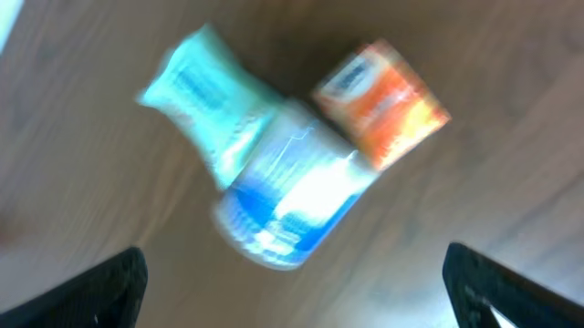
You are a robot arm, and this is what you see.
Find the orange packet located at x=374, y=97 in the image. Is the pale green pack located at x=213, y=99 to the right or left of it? left
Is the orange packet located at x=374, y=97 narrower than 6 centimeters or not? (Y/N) N.
